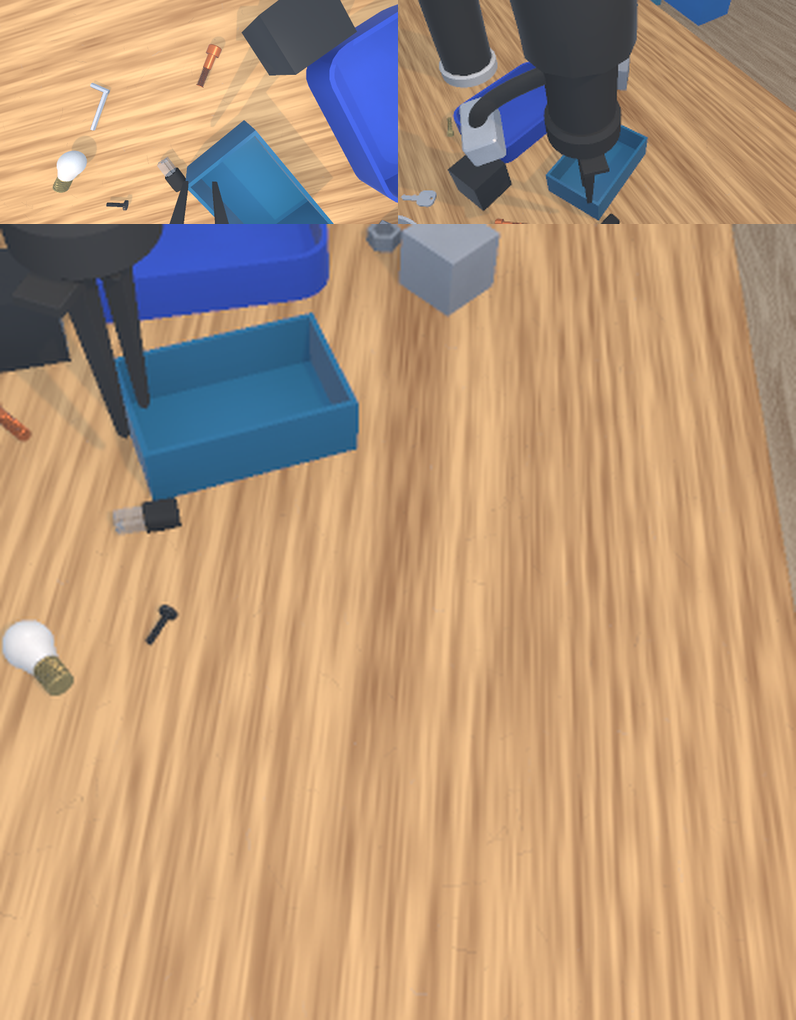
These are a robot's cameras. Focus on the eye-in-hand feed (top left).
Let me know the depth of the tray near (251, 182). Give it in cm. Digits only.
19

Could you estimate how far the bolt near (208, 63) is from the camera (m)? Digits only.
0.16

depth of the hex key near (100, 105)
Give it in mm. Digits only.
172

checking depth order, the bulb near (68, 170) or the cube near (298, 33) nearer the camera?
cube

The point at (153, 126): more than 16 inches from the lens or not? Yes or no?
no

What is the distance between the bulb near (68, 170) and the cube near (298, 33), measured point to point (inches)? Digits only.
8

